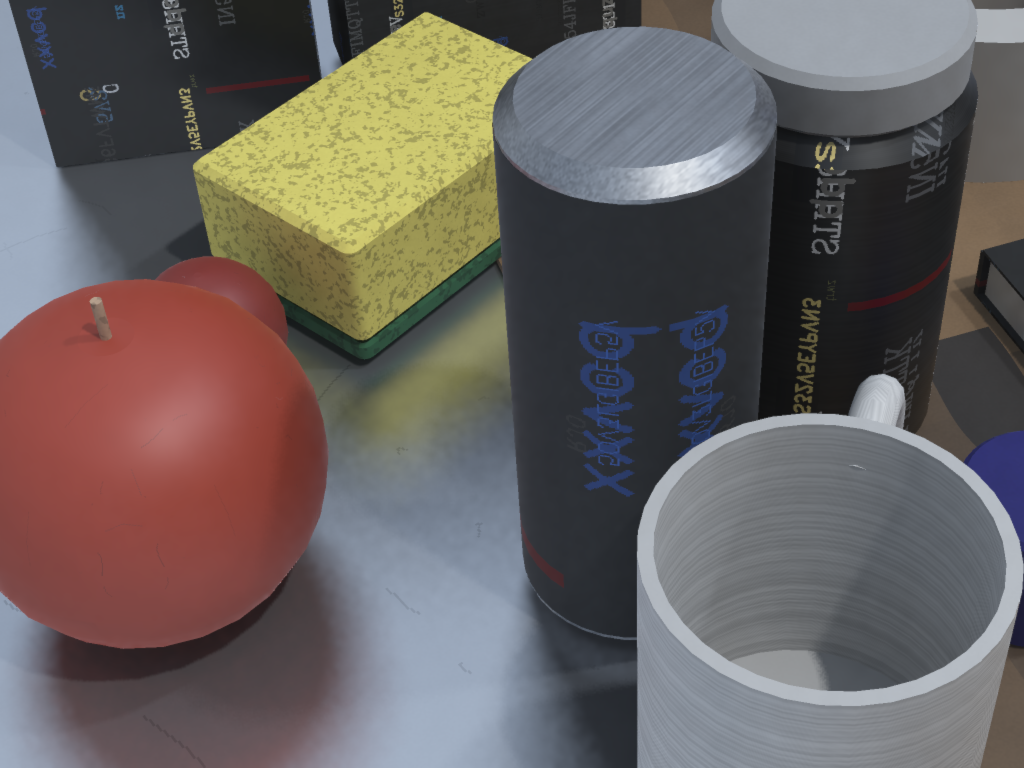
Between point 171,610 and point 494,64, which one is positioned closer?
point 171,610

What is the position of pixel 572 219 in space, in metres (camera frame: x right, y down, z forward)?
(0.011, -0.030, 0.318)

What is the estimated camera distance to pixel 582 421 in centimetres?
35.3

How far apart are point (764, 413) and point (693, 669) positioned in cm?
12.3

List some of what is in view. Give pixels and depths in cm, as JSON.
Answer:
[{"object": "sponge", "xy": [369, 185], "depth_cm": 46.5}, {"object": "can", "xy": [626, 289], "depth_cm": 32.6}]

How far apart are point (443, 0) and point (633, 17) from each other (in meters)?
0.064

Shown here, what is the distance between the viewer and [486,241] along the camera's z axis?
1.617 feet

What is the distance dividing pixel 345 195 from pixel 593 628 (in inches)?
5.39

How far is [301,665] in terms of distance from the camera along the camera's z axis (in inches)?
16.01

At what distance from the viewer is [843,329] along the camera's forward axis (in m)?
0.397

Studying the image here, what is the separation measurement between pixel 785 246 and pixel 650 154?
0.259 ft

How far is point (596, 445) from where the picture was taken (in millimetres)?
356

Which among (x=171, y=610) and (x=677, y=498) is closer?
(x=677, y=498)

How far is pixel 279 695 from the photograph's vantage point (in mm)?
401

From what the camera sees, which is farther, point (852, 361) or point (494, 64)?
point (494, 64)

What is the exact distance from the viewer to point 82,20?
51.4 centimetres

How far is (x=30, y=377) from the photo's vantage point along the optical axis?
370 millimetres

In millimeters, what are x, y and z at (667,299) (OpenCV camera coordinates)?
(29, -16, 328)
